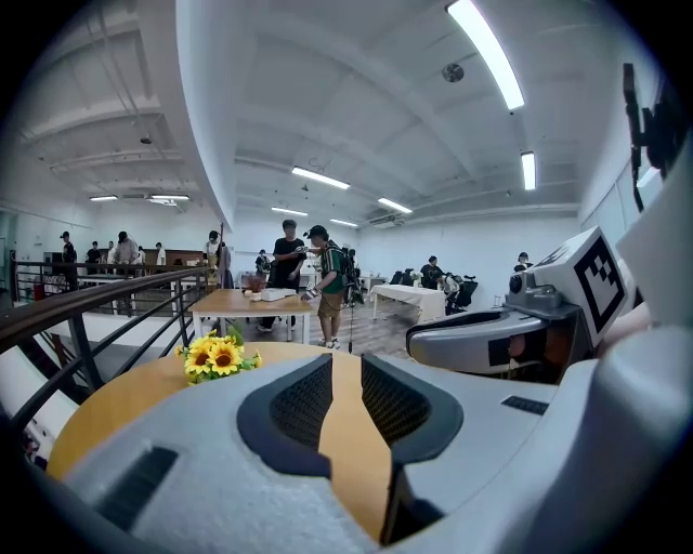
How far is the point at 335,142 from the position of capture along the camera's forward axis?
277.1 centimetres

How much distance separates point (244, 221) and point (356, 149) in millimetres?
4610

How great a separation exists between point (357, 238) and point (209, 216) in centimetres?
579.1

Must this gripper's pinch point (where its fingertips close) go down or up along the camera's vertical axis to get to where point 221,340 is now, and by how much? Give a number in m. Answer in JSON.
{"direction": "down", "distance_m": 0.118}

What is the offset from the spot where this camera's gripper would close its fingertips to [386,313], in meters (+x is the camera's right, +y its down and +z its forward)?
(0.989, 0.915, 3.928)

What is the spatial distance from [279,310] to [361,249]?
620.0cm

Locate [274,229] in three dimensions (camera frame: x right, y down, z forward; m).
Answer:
(-2.726, -1.718, 5.762)

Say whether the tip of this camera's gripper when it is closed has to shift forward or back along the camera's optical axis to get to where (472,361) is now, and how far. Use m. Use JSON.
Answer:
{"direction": "back", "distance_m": 0.028}

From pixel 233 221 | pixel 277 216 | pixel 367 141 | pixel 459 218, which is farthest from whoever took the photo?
pixel 277 216

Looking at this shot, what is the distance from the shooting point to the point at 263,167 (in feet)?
10.67

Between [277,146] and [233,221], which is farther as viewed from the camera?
[233,221]

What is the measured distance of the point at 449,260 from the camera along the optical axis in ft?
14.70

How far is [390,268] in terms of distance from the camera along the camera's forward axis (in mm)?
6103

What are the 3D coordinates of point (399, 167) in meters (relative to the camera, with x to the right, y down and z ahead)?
(1.293, -2.687, 3.522)

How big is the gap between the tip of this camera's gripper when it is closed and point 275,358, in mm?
610

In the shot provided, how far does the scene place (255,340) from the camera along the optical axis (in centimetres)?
216.0

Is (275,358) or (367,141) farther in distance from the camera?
(367,141)

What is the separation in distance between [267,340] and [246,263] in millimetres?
4259

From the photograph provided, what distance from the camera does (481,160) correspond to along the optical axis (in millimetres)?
2643

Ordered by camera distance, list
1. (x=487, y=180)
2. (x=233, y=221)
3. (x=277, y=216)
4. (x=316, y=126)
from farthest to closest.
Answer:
(x=277, y=216)
(x=233, y=221)
(x=487, y=180)
(x=316, y=126)

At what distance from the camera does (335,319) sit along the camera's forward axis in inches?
79.75

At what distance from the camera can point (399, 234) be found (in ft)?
19.55

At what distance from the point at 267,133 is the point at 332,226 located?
4121mm

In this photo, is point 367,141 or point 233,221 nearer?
point 367,141

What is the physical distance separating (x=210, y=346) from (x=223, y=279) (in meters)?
2.43

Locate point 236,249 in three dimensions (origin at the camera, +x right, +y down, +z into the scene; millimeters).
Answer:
(-3956, -933, 5198)

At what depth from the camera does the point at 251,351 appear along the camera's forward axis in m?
0.59
